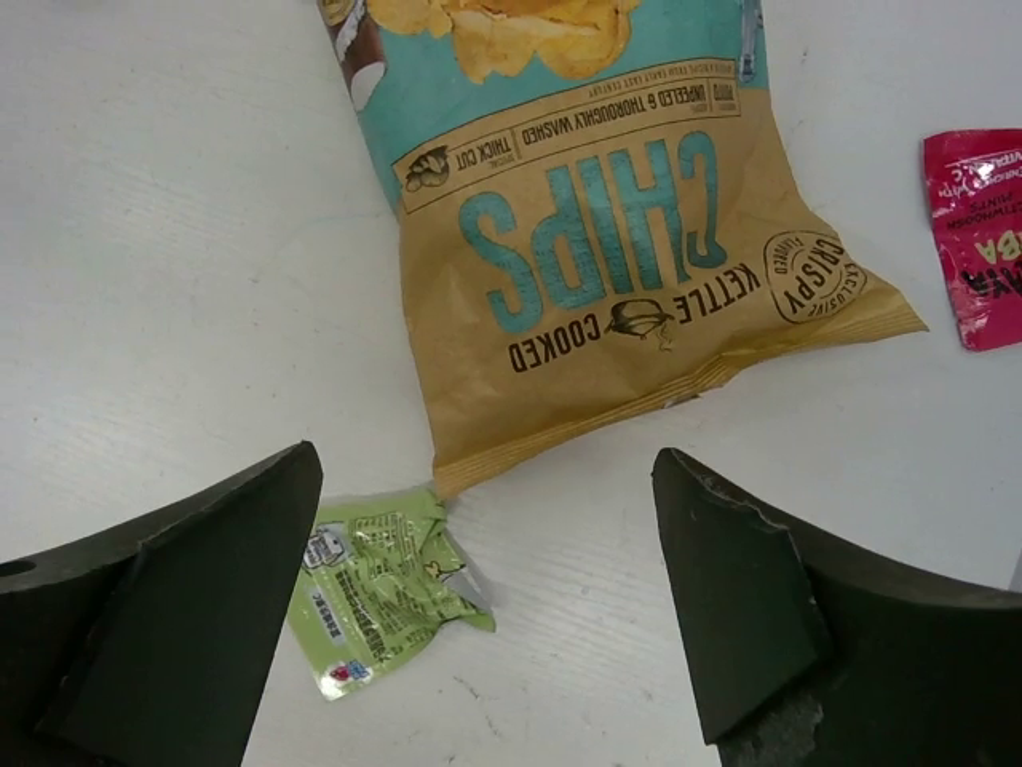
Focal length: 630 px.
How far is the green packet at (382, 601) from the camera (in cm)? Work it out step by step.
Physical size ≈ 8.2 cm
Edge pixels: (340, 504), (408, 659)
Size in the image = √((408 − 340)² + (659 − 504)²) = 169 px
Depth = focal length × physical size ÷ size in the image = 630 × 8.2 ÷ 169 = 30.6 cm
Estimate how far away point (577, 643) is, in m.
0.301
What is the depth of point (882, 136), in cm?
29.8
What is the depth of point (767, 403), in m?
0.299
